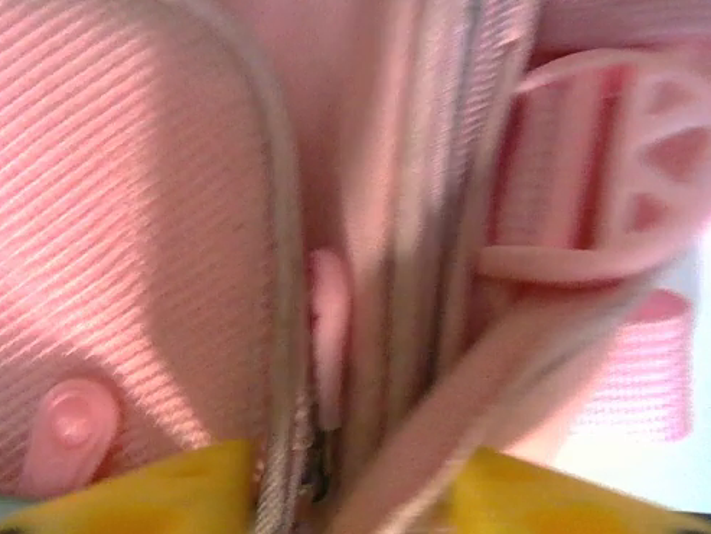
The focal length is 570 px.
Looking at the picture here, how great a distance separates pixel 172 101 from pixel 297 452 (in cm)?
6.4

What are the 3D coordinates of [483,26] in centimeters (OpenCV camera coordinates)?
(1.9, -3.6, 8.5)

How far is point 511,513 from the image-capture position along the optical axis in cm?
6.9

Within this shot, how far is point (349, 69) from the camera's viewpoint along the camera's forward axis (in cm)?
9.2

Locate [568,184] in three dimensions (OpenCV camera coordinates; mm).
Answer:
(32, -12, 86)

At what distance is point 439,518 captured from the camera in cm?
8.4

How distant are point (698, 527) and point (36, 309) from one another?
10.4 cm

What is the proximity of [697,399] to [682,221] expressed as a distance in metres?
0.054

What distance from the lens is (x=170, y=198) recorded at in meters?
0.100

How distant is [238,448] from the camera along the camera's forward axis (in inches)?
3.36

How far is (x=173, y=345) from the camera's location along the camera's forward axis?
3.86 inches

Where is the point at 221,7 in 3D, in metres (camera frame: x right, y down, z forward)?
(-0.022, -0.043, 0.092)

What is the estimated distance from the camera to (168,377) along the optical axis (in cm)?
9.8

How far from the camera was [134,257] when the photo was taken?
0.328 feet

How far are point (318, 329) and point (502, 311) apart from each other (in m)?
0.029

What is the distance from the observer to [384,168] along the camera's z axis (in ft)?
0.283

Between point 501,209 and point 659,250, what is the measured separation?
2.3 cm

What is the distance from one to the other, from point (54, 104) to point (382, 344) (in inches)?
2.70
